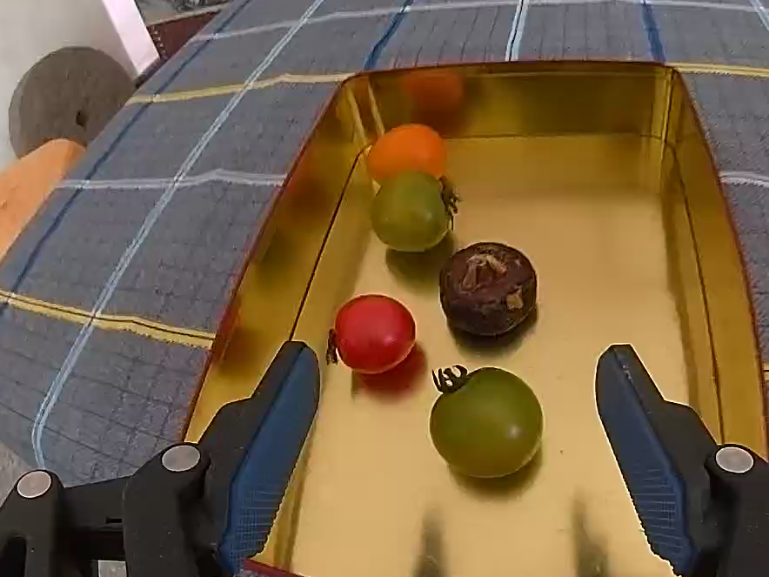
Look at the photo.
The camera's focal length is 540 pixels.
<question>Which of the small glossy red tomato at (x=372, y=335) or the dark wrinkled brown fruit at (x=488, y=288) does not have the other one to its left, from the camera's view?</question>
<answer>the small glossy red tomato</answer>
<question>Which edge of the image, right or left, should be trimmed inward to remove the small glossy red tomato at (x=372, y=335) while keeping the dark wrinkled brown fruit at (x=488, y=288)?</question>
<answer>left</answer>
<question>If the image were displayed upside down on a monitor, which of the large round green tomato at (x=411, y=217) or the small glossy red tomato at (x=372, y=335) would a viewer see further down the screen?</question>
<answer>the large round green tomato</answer>
